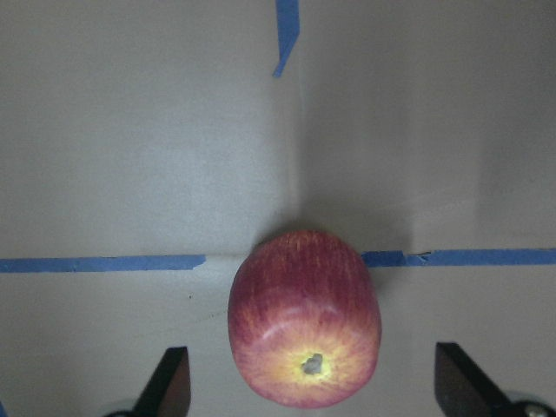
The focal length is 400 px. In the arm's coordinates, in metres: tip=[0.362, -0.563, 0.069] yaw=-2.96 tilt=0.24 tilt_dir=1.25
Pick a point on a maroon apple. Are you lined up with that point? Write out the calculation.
Maroon apple: pixel (304, 314)
Where the gripper would land: (310, 339)
Offset right in the picture ≈ -0.002 m
Offset up in the picture ≈ 0.009 m
Picture right, in the arm's axes = (cos(yaw), sin(yaw)) = (cos(-2.96), sin(-2.96)) = (-0.984, -0.181)
Picture up, in the arm's axes = (-sin(yaw), cos(yaw)) = (0.181, -0.984)
Move = offset right × picture right + offset up × picture up = -0.002 × (-0.984, -0.181) + 0.009 × (0.181, -0.984) = (0.004, -0.008) m
New position = tip + move = (0.362, -0.563) + (0.004, -0.008) = (0.366, -0.571) m
Distance to move = √(0.004² + (-0.008)²) = 0.009 m
Lined up (within 0.02 m)? 0.009 < 0.02, so yes
